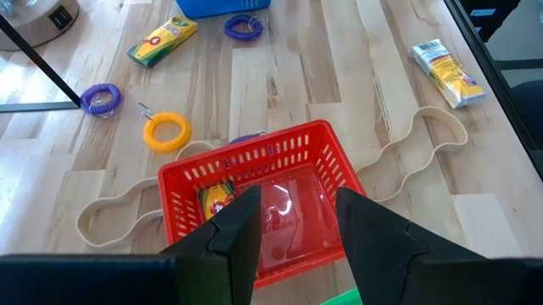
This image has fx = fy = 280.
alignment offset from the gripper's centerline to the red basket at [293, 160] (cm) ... right 0.9 and down 4.4
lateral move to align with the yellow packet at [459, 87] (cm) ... right 19.6
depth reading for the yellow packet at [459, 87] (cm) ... 30.3
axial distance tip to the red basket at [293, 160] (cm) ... 16.0
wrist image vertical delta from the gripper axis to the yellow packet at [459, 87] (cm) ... up 2.2
